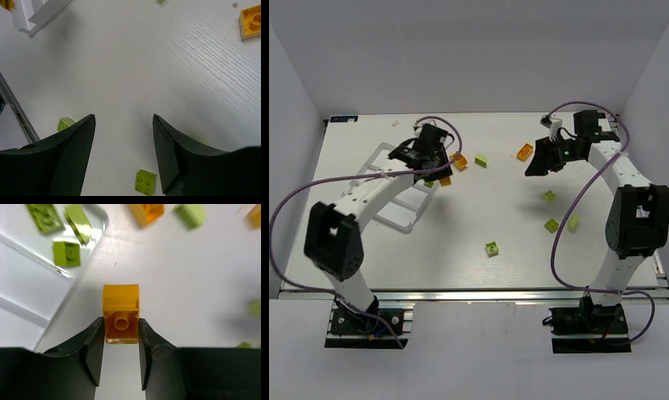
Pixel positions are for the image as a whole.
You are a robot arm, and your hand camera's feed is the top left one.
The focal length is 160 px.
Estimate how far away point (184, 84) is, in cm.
24.9
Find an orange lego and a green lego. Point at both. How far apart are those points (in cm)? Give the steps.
Orange lego: pixel (252, 21), depth ≈ 19.0 cm
Green lego: pixel (145, 182), depth ≈ 26.9 cm
Offset in the image plane ≈ 26.2 cm
Depth offset = 26.9 − 19.0 = 7.9 cm
Distance = √(offset in the image plane² + depth offset²) = √(26.2² + 7.9²) = 27.4 cm
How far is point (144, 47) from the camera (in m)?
0.277
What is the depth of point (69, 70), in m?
0.364
